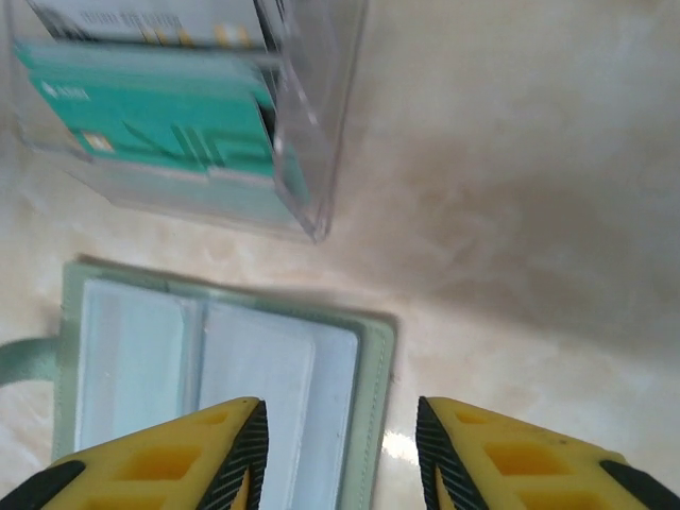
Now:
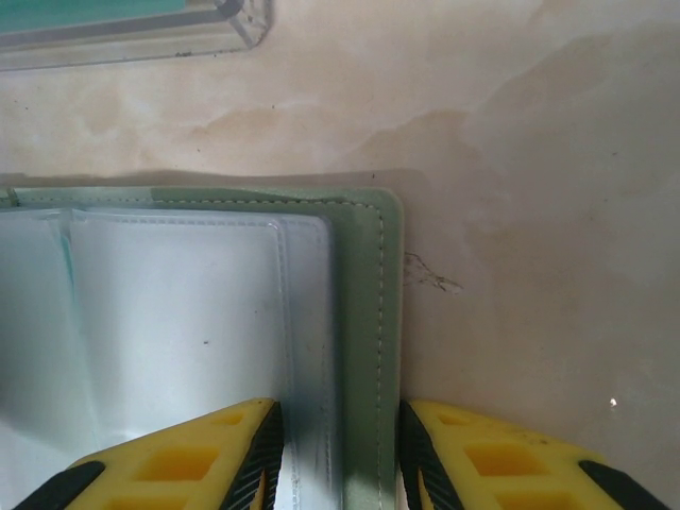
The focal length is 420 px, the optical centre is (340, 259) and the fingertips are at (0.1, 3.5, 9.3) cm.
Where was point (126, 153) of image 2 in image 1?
[231, 273]
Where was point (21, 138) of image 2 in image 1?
[167, 251]
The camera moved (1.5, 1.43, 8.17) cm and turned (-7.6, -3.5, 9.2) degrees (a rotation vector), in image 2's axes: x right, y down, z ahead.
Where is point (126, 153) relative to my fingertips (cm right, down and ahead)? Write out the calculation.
Match in image 1: (231, 273)
Lens distortion: small
Corrected for the turn = (231, 273) rotated by (7.6, 3.5, -9.2) degrees = (257, 233)
Parallax in x = 257 - 126 = 131 px
Pixels from centre = 257 - 340 = -83 px
Depth = (focal length × move right - pixels from centre × move ahead) / parallax = (420 × 1.5 - (-83) × 8.17) / 131 = (630 - (-678.11)) / 131 = 1308.11 / 131 = 10.0 cm
Right of the camera = (x - centre x) × depth / focal length = (126 - 340) × 10.0 / 420 = -5.1 cm
Down from the camera = (y - centre y) × depth / focal length = (153 - 259) × 10.0 / 420 = -2.5 cm
Offset = (right, down, depth) - fingertips = (-5.1, -2.5, 10.0) - (0.1, 3.5, 9.3) = (-5.2, -6.0, 0.7) cm
If I closed now, would that point be between the fingertips? no
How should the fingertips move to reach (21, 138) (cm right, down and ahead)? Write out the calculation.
Match in image 1: (167, 251)
Lens distortion: small
Corrected for the turn = (167, 251) rotated by (7.6, 3.5, -9.2) degrees = (192, 221)
Parallax in x = 192 - 21 = 171 px
Pixels from centre = 192 - 340 = -148 px
Depth = (focal length × move right - pixels from centre × move ahead) / parallax = (420 × 1.5 - (-148) × 8.17) / 171 = (630 - (-1209.16)) / 171 = 1839.16 / 171 = 10.8 cm
Right of the camera = (x - centre x) × depth / focal length = (21 - 340) × 10.8 / 420 = -8.2 cm
Down from the camera = (y - centre y) × depth / focal length = (138 - 259) × 10.8 / 420 = -3.1 cm
Offset = (right, down, depth) - fingertips = (-8.2, -3.1, 10.8) - (0.1, 3.5, 9.3) = (-8.3, -6.6, 1.5) cm
If I closed now, would that point be between the fingertips? no
